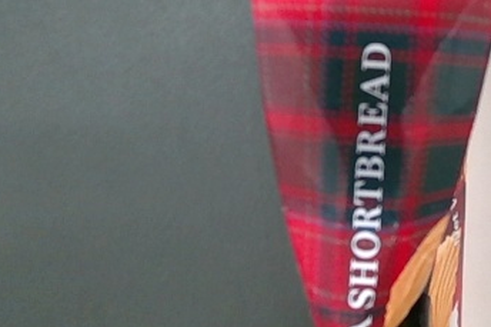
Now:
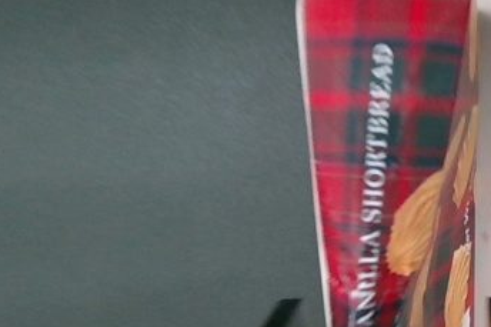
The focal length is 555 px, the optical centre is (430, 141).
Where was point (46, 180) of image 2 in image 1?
[50, 67]
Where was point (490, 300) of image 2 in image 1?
on the gripper
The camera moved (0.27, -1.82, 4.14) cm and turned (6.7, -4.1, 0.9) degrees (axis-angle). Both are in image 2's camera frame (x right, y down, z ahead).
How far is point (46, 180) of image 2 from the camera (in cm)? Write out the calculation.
Match in image 1: (50, 67)
Lens distortion: small
Corrected for the turn = (50, 67) rotated by (-6.7, 4.1, -0.9) degrees = (108, 140)
Shift in x = 108 - 46 = 62 px
Pixels from centre = 108 - 430 = -322 px
Depth = (focal length · move right - pixels from centre · move ahead) / shift = (555 · 0.27 - (-322) · 4.14) / 62 = (149.85 - (-1333.08)) / 62 = 1482.93 / 62 = 23.9 cm
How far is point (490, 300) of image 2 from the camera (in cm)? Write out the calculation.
Match in image 1: it moves with the camera, so can't triangulate
Depth by eye ≈ 14.9 cm
